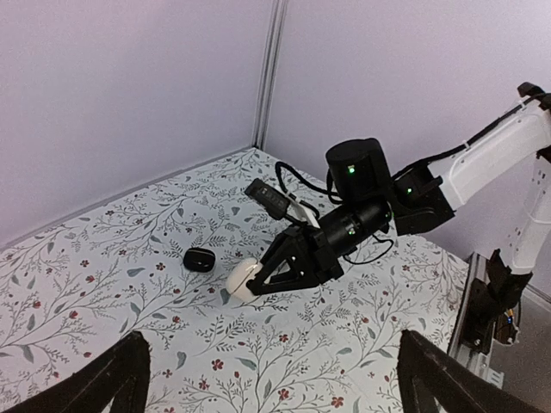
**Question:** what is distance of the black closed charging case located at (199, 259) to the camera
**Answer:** Around 47.3 cm.

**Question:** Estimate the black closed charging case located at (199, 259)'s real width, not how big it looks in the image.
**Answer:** 5.2 cm, roughly.

